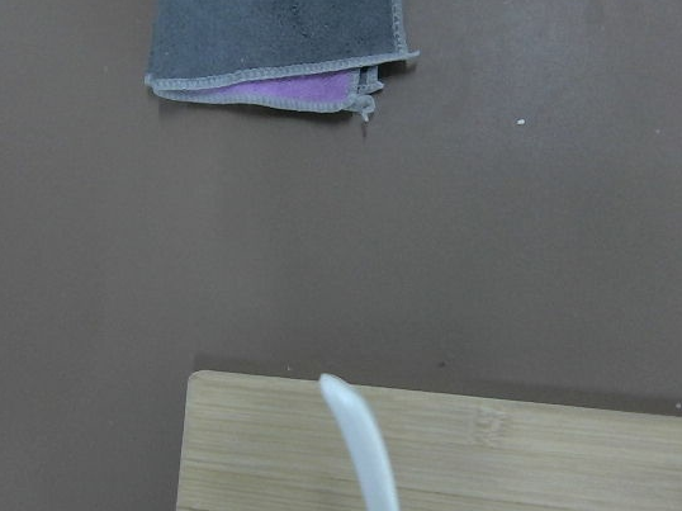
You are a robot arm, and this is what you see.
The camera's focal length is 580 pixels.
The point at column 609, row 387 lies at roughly 26.6 cm from the camera.
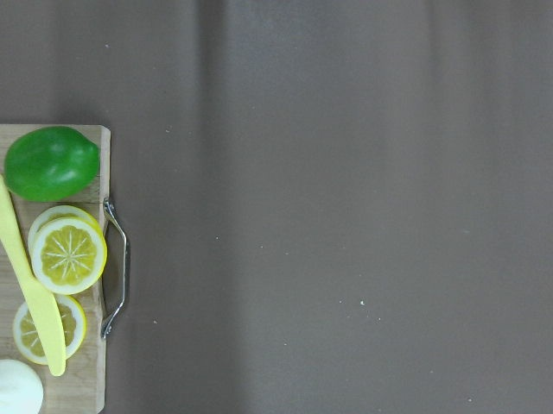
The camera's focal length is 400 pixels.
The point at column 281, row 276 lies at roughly 34.0 cm from the camera.
